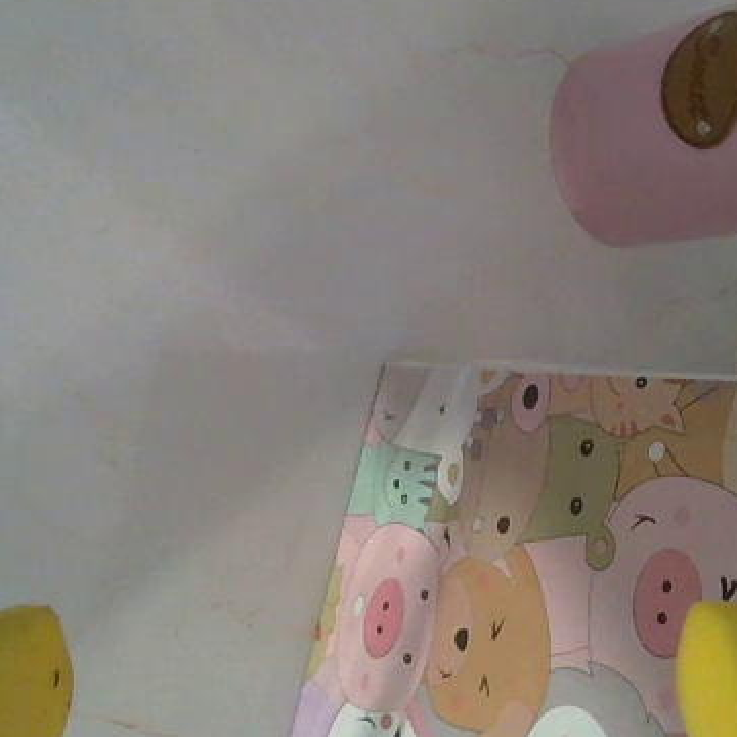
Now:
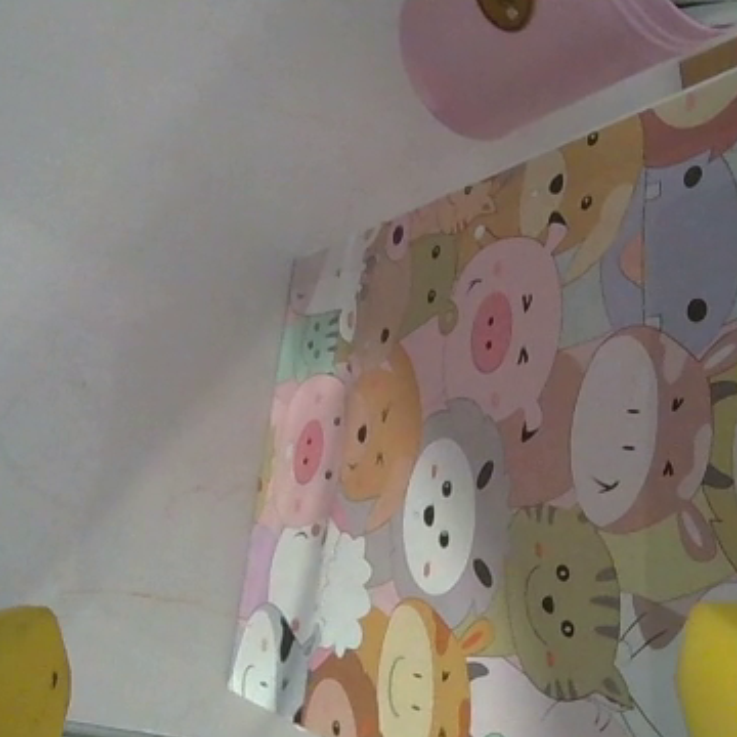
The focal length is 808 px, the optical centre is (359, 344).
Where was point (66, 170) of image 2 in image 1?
[150, 205]
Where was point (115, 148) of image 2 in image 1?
[212, 187]
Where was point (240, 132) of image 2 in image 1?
[357, 192]
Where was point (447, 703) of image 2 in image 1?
out of view
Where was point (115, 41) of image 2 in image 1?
[240, 61]
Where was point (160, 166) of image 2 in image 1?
[259, 218]
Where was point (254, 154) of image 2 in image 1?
[367, 221]
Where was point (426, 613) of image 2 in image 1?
out of view
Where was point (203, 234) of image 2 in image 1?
[290, 306]
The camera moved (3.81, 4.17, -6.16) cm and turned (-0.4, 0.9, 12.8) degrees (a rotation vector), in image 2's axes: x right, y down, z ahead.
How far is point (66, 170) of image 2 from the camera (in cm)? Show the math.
In image 1: (150, 205)
Lens distortion: small
Without the rotation = (150, 205) rotated by (0.4, -0.9, -12.8) degrees = (110, 250)
Parallax in y = 250 - 170 = 80 px
Pixels from centre = 250 - 344 = -94 px
Depth = (focal length * move down - pixels from centre * move ahead) / parallax = (808 * 4.17 - (-94) * (-6.16)) / 80 = (3369.36 - 579.04) / 80 = 2790.32 / 80 = 34.9 cm
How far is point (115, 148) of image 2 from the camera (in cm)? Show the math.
In image 1: (212, 187)
Lens distortion: small
Without the rotation = (212, 187) rotated by (0.4, -0.9, -12.8) degrees = (167, 219)
Parallax in y = 219 - 148 = 71 px
Pixels from centre = 219 - 344 = -125 px
Depth = (focal length * move down - pixels from centre * move ahead) / parallax = (808 * 4.17 - (-125) * (-6.16)) / 71 = (3369.36 - 770) / 71 = 2599.36 / 71 = 36.6 cm
